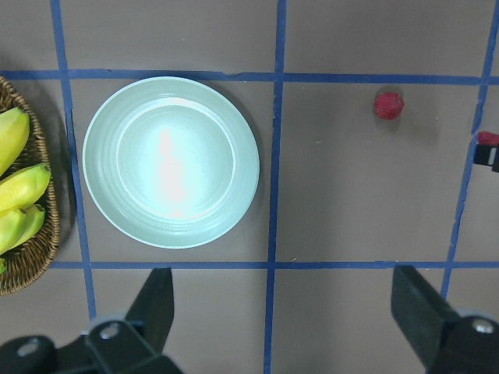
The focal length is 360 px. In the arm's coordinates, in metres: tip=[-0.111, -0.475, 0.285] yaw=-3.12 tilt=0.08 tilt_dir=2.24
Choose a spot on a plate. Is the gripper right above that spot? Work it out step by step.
Plate: at (172, 164)
Spot straight below the gripper: (259, 157)
Offset right in the image ≈ -0.101 m
Offset up in the image ≈ -0.007 m
Image right, in the arm's axes = (cos(yaw), sin(yaw)) = (cos(-3.12), sin(-3.12)) = (-1.000, -0.022)
Image up, in the arm's axes = (-sin(yaw), cos(yaw)) = (0.022, -1.000)
Move = offset right * image right + offset up * image up = -0.101 * (-1.000, -0.022) + (-0.007) * (0.022, -1.000) = (0.101, 0.009) m
Goal = tip + move = (-0.111, -0.475) + (0.101, 0.009) = (-0.010, -0.466) m
Distance to move = sqrt(0.101^2 + 0.009^2) = 0.101 m
Lined up (within 0.02 m)? 0.101 >= 0.02, so no
